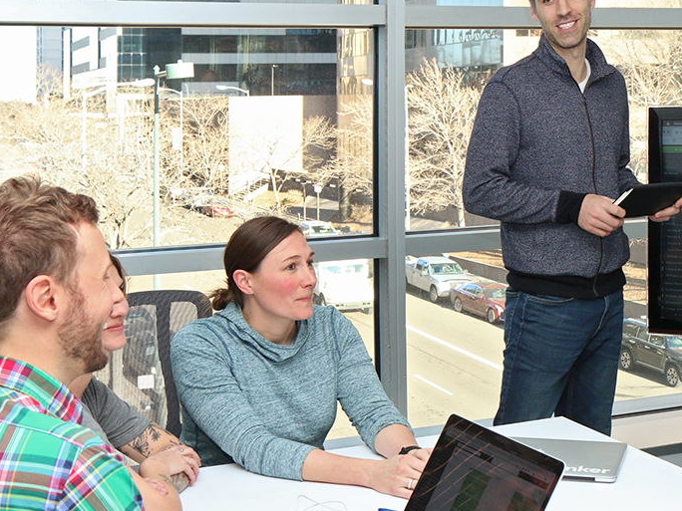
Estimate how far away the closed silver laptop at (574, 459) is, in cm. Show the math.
Edge pixels: (510, 438), (626, 443)
Real size ~ 24.4 cm
Apparent size = sqrt((626 - 510)**2 + (443 - 438)**2) = 116 px
Focal length ~ 960 px
Depth = focal length * real size / apparent size = 960 * 24.4 / 116 = 201.9 cm
